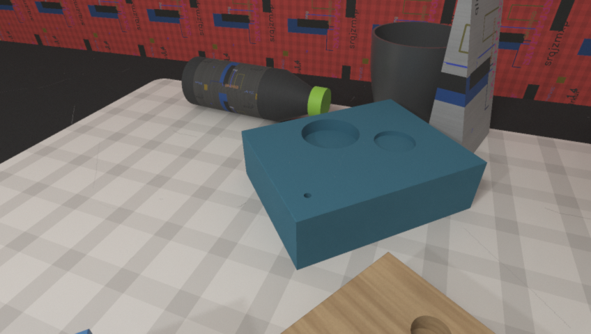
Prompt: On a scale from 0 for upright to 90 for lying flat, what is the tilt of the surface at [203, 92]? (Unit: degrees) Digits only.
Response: 4

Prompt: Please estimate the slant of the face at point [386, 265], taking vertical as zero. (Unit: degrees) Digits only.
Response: 90

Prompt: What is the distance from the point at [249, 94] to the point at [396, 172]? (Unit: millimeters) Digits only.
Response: 176

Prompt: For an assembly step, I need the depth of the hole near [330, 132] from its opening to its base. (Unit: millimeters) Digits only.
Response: 10

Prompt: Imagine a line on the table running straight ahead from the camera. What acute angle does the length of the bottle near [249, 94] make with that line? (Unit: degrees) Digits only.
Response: 65

